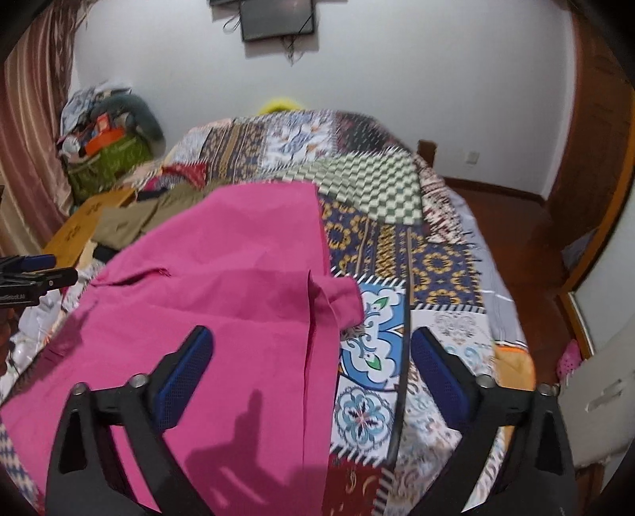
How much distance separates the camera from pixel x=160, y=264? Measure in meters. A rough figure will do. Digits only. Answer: 0.24
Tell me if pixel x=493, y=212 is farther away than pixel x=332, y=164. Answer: Yes
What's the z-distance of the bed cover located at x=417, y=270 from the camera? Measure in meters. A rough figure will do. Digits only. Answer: 0.31
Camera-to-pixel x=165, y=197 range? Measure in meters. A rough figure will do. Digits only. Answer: 0.47
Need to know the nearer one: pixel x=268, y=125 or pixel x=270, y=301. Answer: pixel x=270, y=301
